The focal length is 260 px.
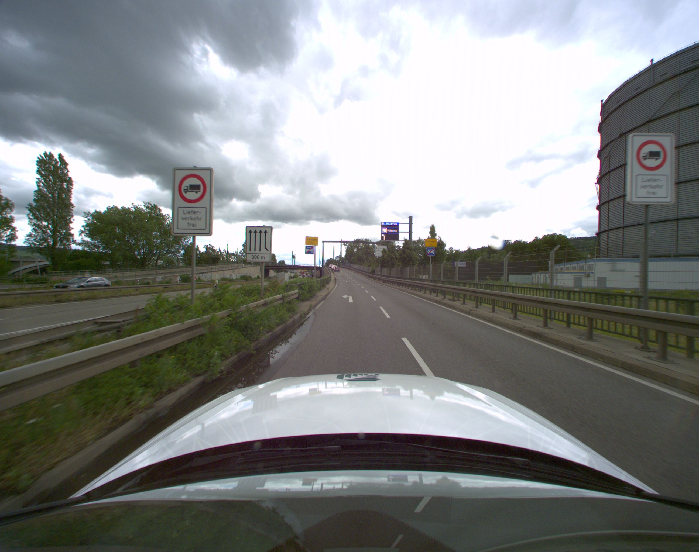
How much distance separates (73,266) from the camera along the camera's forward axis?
47944 millimetres

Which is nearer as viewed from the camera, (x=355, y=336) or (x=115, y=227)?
(x=355, y=336)

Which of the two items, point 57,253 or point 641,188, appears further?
point 57,253

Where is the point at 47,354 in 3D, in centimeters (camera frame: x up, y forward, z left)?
(-124, 413, 485)

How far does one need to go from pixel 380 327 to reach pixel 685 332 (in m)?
5.66

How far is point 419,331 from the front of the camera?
713cm

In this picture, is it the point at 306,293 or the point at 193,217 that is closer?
the point at 193,217

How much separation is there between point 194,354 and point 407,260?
26.9m

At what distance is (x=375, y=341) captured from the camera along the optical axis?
20.1 feet

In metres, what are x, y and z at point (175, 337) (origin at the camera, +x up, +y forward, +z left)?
(-0.97, 4.03, 2.76)

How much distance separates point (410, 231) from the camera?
112 feet

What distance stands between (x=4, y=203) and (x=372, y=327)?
62913 mm

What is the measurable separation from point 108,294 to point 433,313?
22.3 metres

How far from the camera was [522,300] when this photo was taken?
25.8 feet

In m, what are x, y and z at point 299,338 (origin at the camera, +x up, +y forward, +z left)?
(-1.54, 6.36, 1.34)

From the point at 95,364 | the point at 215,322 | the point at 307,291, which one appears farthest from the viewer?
the point at 307,291

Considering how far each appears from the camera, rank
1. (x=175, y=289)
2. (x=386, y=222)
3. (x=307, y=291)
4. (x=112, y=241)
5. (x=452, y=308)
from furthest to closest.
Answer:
(x=112, y=241), (x=386, y=222), (x=175, y=289), (x=307, y=291), (x=452, y=308)

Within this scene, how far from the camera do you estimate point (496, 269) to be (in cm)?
1120

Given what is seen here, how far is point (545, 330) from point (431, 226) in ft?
55.9

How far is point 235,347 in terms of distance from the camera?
4.72 meters

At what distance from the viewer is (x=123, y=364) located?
3.08 m

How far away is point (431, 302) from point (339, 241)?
3692 centimetres

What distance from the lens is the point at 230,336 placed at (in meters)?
4.60
